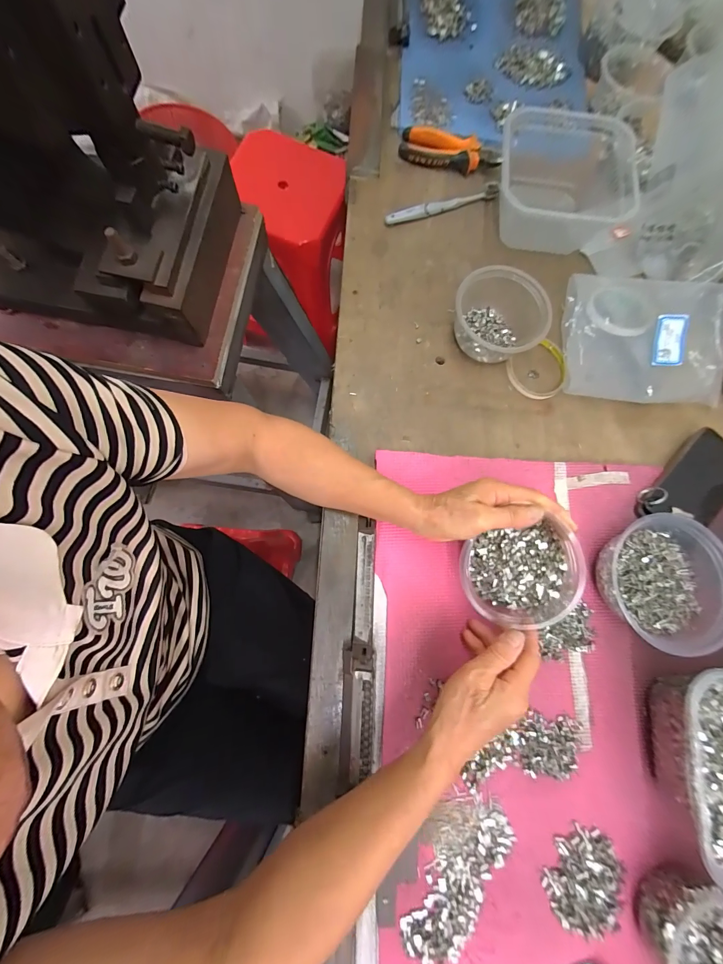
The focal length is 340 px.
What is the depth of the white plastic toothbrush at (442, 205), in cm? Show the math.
Opposite edges: (384, 223), (499, 189)
Physical size parallel to the image plane ≈ 17.3 cm
Size in pixels = √((499 - 384)² + (223 - 189)²) = 120 px
Depth = focal length × physical size / size in pixels = 340 × 17.3 / 120 = 49.0 cm
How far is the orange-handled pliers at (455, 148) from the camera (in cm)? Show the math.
Opposite edges: (401, 141), (500, 162)
Physical size parallel to the image plane ≈ 15.2 cm
Size in pixels = √((500 - 401)² + (162 - 141)²) = 101 px
Depth = focal length × physical size / size in pixels = 340 × 15.2 / 101 = 51.2 cm
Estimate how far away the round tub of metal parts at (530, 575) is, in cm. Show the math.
Opposite edges: (460, 575), (587, 575)
Physical size parallel to the image plane ≈ 13.0 cm
Size in pixels = 587 - 460 = 127 px
Depth = focal length × physical size / size in pixels = 340 × 13.0 / 127 = 34.8 cm
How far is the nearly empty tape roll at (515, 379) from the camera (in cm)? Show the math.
Opposite edges: (511, 385), (563, 355)
Physical size parallel to the image plane ≈ 8.1 cm
Size in pixels = √((563 - 511)² + (385 - 355)²) = 60 px
Depth = focal length × physical size / size in pixels = 340 × 8.1 / 60 = 45.9 cm
